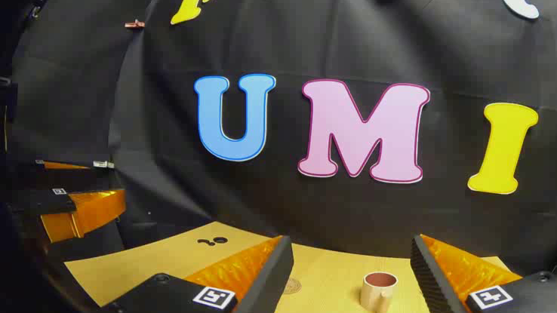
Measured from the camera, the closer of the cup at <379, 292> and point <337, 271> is the cup at <379, 292>.
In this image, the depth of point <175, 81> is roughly 35.4 inches.
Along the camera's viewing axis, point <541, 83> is 13.8 inches out.
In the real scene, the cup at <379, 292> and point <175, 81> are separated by 40.6 inches, point to point.
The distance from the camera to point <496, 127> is 18.0 inches.
